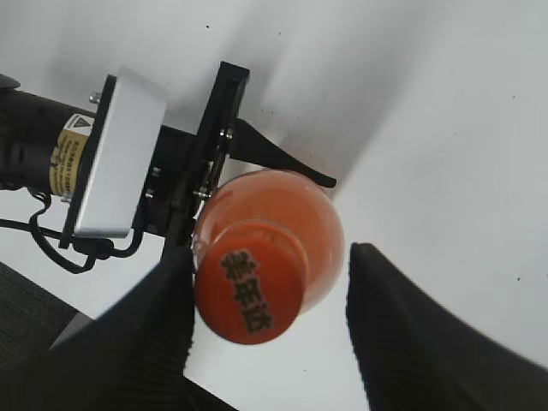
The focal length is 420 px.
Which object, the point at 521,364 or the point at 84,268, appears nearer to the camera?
the point at 521,364

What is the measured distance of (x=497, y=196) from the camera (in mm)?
330

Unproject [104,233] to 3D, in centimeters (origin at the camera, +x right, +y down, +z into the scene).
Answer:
(-7.5, 1.9, 18.3)

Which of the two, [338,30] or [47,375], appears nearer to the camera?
[47,375]

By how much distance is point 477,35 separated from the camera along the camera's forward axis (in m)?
0.322

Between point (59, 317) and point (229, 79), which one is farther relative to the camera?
point (59, 317)

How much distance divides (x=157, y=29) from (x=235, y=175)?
13.4 centimetres

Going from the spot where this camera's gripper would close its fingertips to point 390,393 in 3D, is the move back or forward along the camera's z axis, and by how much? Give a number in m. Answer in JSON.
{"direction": "back", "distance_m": 0.036}

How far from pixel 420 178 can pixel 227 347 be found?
0.703 feet

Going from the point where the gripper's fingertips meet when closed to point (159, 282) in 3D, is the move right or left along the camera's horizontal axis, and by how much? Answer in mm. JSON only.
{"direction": "left", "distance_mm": 25}

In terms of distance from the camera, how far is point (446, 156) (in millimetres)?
331

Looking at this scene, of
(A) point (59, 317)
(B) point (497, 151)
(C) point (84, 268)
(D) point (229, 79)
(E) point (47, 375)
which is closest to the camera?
(E) point (47, 375)

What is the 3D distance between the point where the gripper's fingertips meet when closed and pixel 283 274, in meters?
0.013

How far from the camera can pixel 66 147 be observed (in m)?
0.238

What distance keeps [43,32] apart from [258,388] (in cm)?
35.0

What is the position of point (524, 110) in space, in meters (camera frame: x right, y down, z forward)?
(0.189, -0.060, 0.323)

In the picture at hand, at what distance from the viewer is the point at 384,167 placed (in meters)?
0.336

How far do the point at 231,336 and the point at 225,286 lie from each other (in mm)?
13

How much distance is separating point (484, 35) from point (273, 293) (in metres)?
0.302

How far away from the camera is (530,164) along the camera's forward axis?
32.5cm

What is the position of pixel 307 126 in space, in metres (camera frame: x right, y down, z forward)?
(0.026, -0.051, 0.339)

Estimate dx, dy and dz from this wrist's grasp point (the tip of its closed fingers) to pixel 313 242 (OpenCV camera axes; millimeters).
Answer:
(14, -8, 19)

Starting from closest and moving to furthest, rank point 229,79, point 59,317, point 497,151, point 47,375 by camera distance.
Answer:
point 47,375, point 229,79, point 497,151, point 59,317

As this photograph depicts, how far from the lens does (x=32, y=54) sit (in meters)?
0.356

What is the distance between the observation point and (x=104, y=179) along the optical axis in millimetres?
177

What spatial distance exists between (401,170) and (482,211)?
7.0 cm

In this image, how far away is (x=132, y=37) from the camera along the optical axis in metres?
0.347
